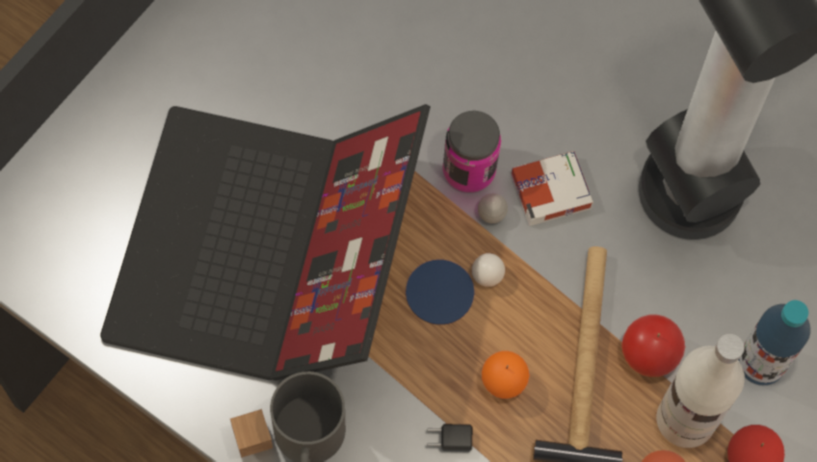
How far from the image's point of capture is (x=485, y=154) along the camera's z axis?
2.333 metres

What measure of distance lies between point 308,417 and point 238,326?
0.150 metres

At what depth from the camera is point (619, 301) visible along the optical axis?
7.832 feet

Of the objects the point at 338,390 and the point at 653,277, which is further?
the point at 653,277

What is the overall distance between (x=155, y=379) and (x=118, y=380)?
4.8 centimetres

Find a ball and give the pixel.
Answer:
(487, 269)

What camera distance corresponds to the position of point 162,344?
2338 mm

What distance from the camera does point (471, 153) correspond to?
2332 mm

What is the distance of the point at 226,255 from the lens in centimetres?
238.4

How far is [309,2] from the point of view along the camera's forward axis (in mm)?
2538

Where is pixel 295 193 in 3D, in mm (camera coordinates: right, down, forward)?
(-150, -49, 2418)

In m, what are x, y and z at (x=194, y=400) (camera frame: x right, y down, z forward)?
(-0.273, 0.216, 2.324)

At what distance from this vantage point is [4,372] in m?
2.896

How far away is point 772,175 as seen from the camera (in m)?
2.459

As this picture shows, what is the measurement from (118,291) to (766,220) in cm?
86.1

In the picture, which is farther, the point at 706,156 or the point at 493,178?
the point at 493,178

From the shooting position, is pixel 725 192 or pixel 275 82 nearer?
pixel 725 192

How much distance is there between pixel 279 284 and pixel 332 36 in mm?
375

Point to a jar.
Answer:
(471, 151)
